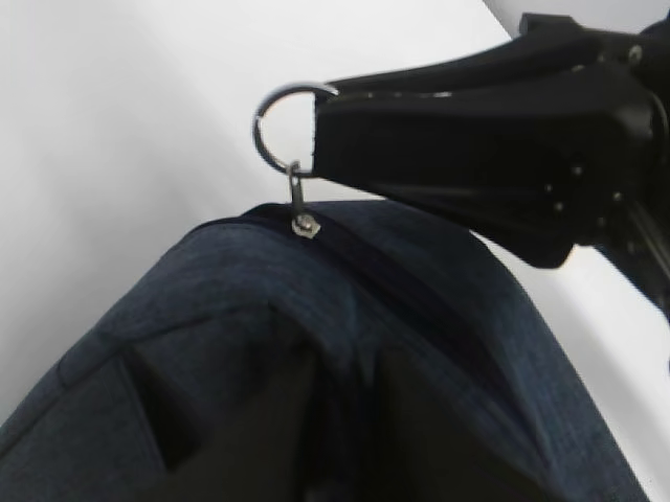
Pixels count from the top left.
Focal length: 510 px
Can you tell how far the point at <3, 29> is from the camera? 34.1 centimeters
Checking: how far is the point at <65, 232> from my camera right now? 30.0 centimeters
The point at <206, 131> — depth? 38.4 centimeters
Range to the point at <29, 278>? 27.9 centimeters
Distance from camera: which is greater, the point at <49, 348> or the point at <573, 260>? the point at <573, 260>
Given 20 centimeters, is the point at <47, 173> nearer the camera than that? nope
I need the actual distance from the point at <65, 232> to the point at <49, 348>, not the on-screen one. 6.8 centimeters
